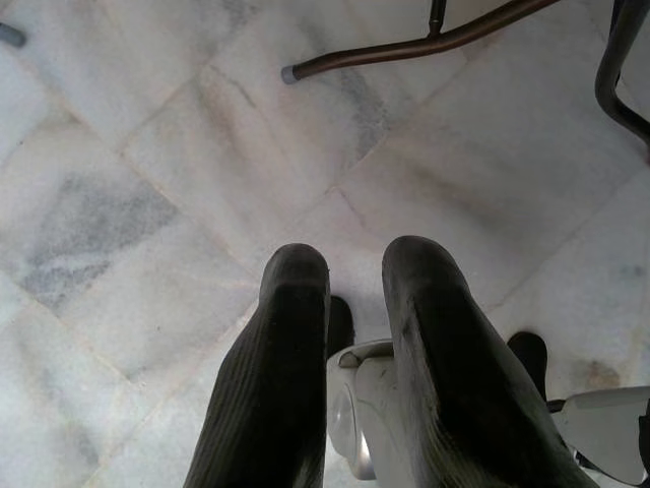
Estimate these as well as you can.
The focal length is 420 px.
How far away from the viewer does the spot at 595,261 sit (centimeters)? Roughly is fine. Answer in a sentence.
It's about 65cm away.
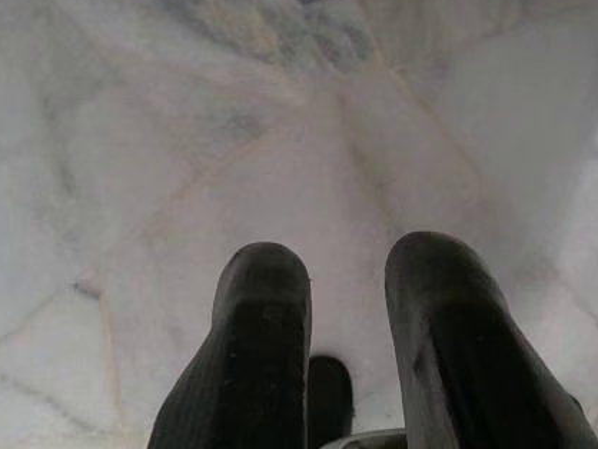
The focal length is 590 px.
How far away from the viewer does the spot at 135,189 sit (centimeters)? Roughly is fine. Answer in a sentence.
It's about 65cm away.
